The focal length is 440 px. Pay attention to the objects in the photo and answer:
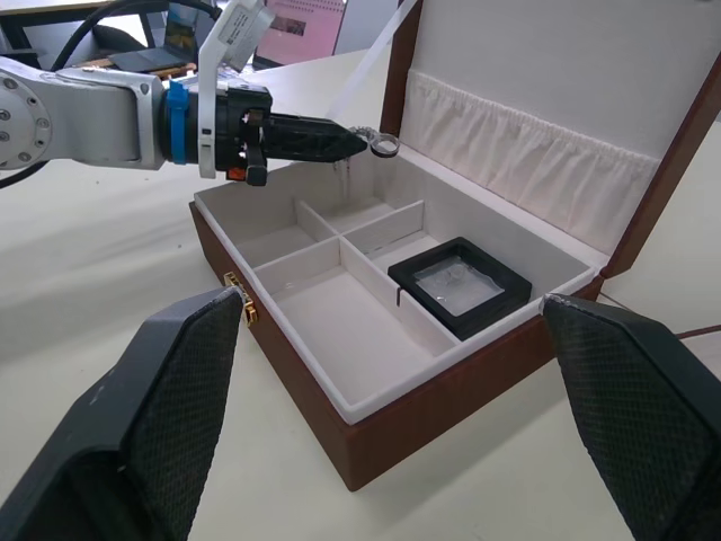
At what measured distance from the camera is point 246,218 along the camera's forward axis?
34.2 cm

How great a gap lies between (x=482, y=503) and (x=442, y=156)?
253mm

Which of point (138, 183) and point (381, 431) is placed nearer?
point (381, 431)

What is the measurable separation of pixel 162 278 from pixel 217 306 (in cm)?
27.6

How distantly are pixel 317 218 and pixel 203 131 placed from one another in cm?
10.2

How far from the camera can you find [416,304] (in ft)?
0.88

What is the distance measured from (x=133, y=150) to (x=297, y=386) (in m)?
0.18

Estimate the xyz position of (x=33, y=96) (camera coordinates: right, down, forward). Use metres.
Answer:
(-0.183, -0.097, 0.245)

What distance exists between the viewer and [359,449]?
0.609 feet

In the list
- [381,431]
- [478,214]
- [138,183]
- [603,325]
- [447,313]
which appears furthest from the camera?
[138,183]

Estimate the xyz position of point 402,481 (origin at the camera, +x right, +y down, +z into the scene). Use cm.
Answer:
(2.1, 10.4, 21.4)

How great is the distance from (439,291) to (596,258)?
0.10 metres

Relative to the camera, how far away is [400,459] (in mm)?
217

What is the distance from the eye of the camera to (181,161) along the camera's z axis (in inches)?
11.54

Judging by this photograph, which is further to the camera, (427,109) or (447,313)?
(427,109)

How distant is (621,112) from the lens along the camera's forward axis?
9.46 inches

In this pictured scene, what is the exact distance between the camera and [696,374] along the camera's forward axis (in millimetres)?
65

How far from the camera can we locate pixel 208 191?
316mm

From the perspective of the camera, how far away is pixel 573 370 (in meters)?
0.09

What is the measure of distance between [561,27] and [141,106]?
256mm

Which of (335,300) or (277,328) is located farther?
(335,300)

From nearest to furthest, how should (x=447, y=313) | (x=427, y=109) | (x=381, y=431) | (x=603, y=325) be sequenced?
(x=603, y=325) < (x=381, y=431) < (x=447, y=313) < (x=427, y=109)

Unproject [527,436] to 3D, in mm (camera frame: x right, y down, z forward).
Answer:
(89, 89, 231)
